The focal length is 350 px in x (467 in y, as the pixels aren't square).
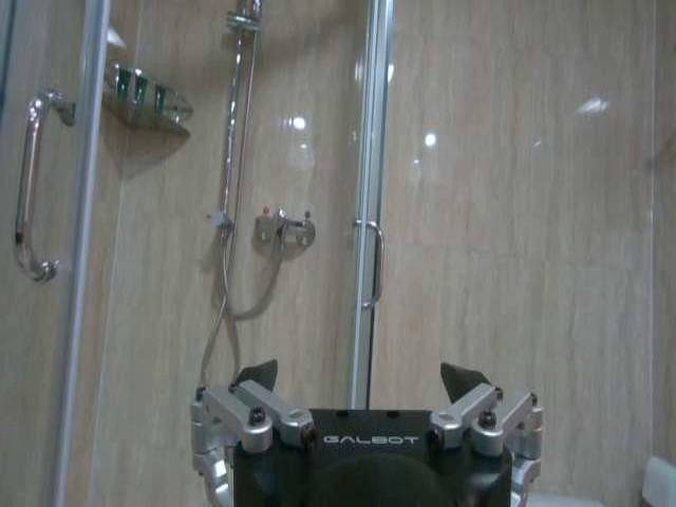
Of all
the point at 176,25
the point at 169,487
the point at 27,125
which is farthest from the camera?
the point at 176,25

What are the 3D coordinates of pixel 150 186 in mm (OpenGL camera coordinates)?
(-652, 176, -1147)

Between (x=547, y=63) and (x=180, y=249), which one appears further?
(x=547, y=63)

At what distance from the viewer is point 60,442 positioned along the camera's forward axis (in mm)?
385

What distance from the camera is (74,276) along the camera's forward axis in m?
0.40

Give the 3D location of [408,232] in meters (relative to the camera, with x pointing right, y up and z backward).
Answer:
(0.224, 0.063, -1.216)

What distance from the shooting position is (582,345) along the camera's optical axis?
123.0 centimetres

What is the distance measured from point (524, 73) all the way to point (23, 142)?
4.690ft

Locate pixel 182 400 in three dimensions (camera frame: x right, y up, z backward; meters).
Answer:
(-0.524, -0.349, -1.103)

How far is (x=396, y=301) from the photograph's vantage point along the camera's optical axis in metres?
1.20

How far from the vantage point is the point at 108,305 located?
1107 millimetres

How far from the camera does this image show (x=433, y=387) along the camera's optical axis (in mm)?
1180

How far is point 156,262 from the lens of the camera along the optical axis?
1132mm

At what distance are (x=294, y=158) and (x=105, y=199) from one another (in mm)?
597

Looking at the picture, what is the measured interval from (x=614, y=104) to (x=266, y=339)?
4.696ft

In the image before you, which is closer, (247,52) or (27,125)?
(27,125)

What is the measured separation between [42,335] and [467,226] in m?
1.28

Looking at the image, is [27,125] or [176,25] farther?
[176,25]

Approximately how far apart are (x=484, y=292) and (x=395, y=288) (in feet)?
1.05

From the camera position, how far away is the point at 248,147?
1189 millimetres

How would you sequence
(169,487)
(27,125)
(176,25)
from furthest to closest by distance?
(176,25) → (169,487) → (27,125)

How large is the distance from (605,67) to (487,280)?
2.531 feet

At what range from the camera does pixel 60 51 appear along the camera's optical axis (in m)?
0.86
